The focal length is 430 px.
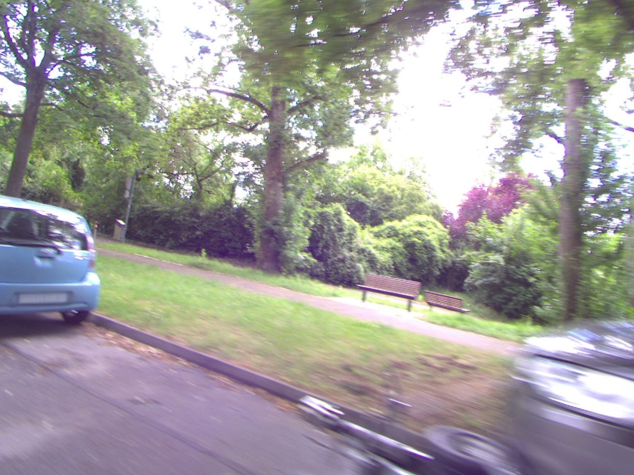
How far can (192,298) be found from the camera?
308 inches

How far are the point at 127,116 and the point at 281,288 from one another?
352 inches

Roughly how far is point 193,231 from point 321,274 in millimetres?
7514

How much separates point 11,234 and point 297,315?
14.9 ft

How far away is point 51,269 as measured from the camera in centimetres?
507

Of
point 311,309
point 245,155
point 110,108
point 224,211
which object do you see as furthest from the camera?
point 224,211

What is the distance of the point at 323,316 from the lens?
319 inches

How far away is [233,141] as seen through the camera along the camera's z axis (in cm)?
2594

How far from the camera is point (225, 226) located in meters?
23.1

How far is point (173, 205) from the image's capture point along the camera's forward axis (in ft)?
78.4

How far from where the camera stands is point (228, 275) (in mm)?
13606

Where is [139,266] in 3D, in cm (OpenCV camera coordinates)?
(-484, 76, 1163)

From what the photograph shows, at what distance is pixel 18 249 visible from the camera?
15.7ft

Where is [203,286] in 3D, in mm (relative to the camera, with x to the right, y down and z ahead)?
(-2600, 1076, 9732)

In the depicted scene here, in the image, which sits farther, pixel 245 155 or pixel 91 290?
pixel 245 155

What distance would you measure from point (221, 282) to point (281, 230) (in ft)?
16.6

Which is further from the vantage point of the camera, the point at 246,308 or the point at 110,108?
the point at 110,108

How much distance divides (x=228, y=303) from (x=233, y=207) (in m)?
16.4

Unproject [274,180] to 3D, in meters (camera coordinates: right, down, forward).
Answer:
(-1.67, -2.07, 16.27)

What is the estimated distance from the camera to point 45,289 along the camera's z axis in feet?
16.3

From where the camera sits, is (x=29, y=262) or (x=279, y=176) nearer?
(x=29, y=262)

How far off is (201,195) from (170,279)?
51.7 ft

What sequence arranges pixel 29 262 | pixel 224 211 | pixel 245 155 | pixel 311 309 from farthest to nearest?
pixel 224 211 > pixel 245 155 > pixel 311 309 > pixel 29 262
